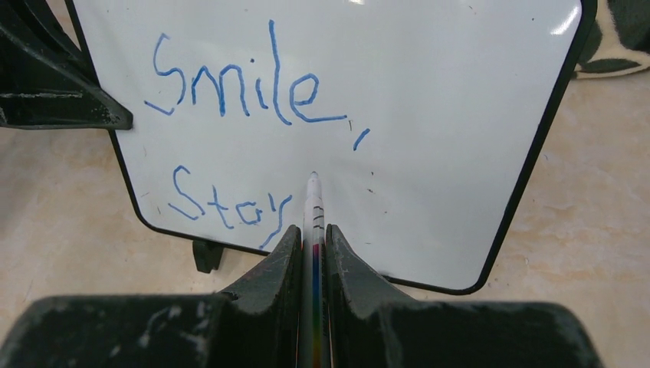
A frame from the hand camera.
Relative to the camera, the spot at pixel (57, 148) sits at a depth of 38 cm.
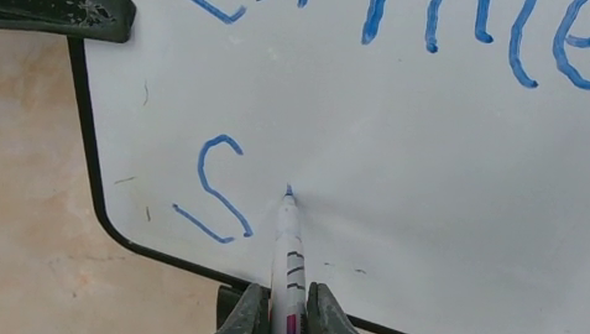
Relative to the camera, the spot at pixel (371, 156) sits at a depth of 18 cm.
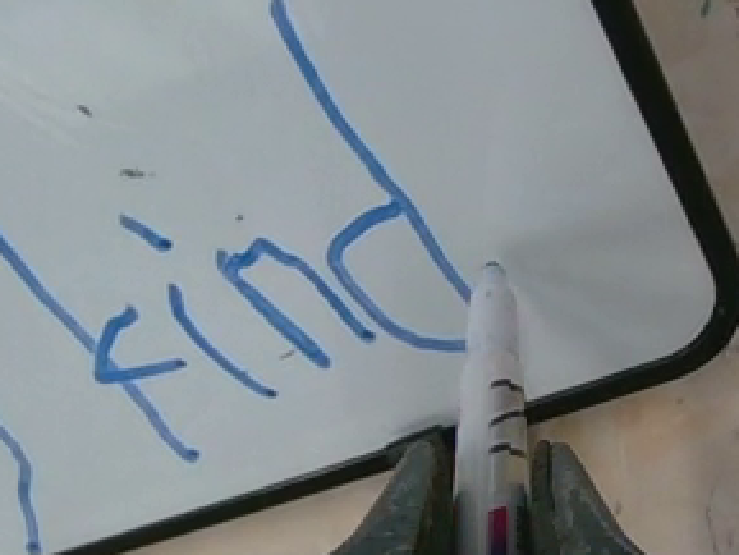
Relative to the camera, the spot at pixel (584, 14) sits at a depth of 18 cm.
